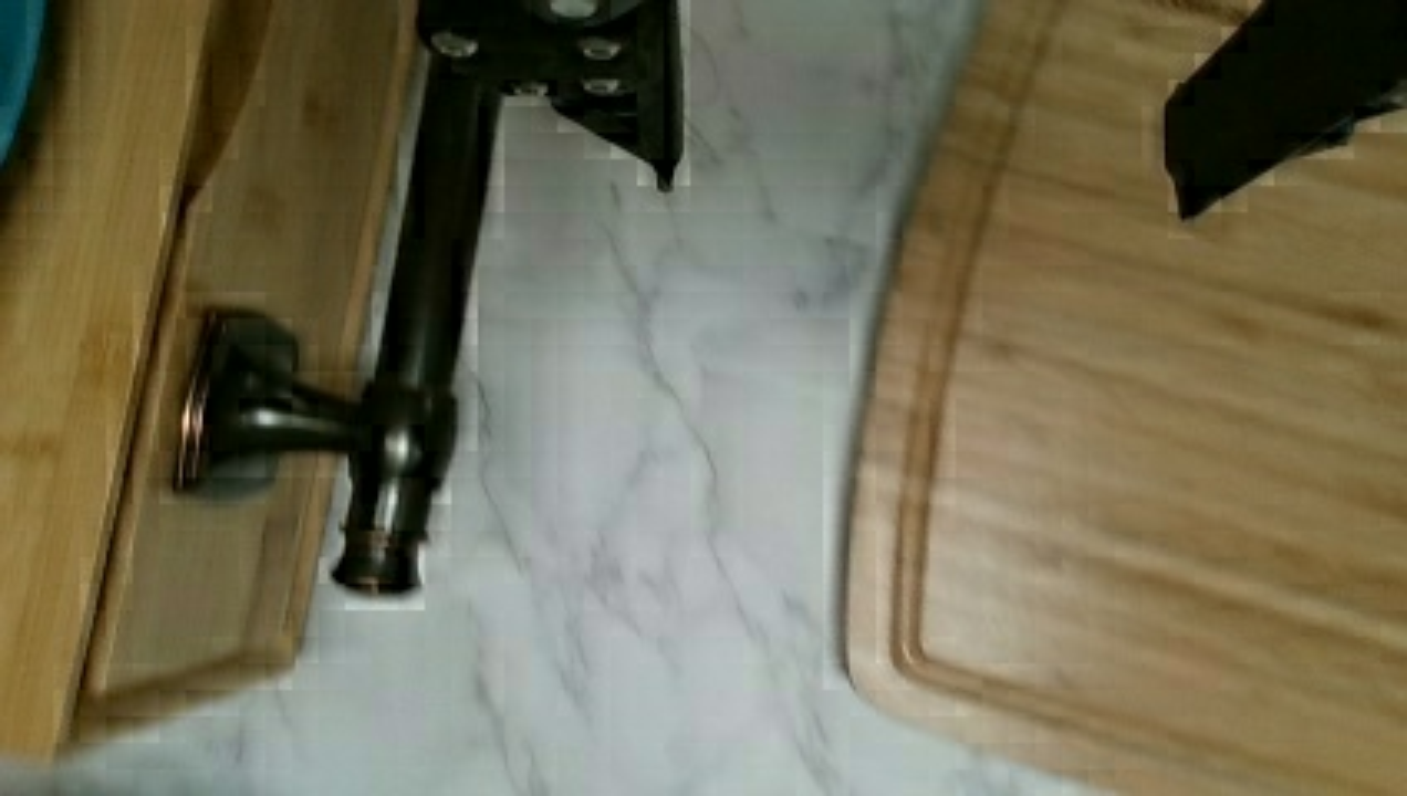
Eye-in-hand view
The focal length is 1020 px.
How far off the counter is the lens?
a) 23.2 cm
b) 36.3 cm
b
